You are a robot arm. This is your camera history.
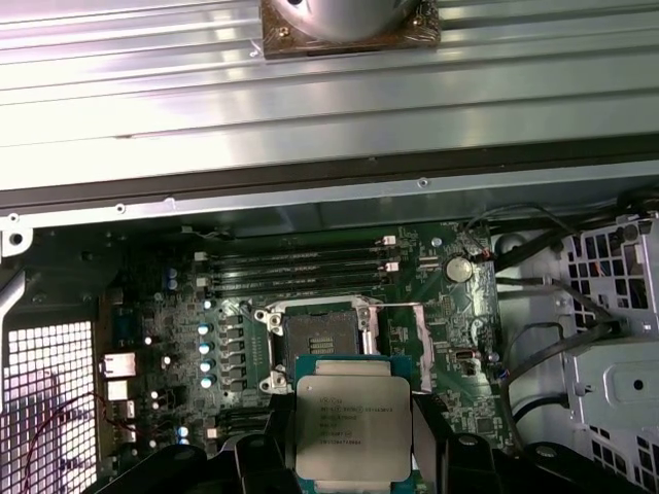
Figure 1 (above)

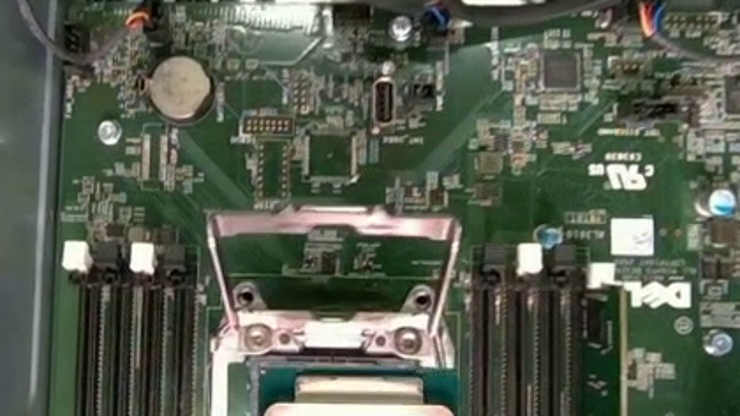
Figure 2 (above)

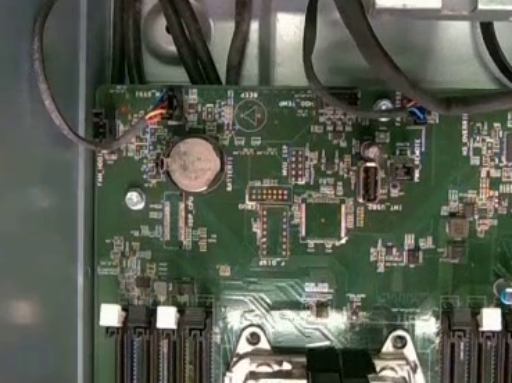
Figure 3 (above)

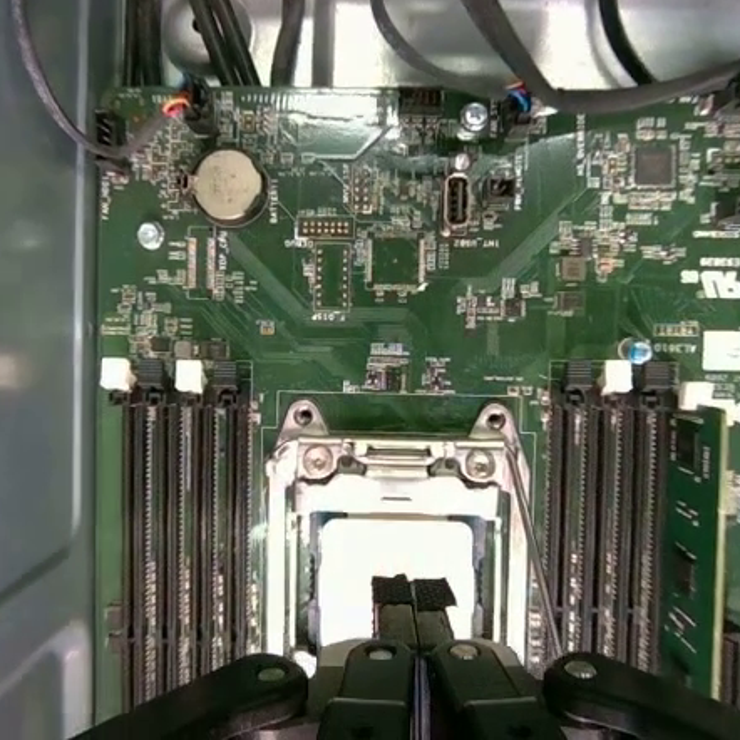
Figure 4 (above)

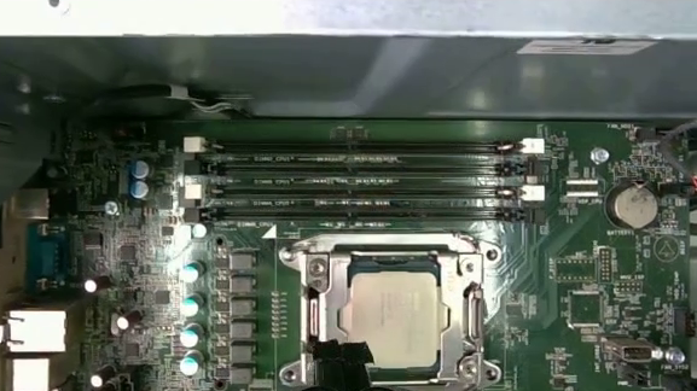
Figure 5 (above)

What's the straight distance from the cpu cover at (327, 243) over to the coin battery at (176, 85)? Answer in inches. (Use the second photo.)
A string stretched from the cpu cover at (327, 243) to the coin battery at (176, 85) would measure 2.7 inches.

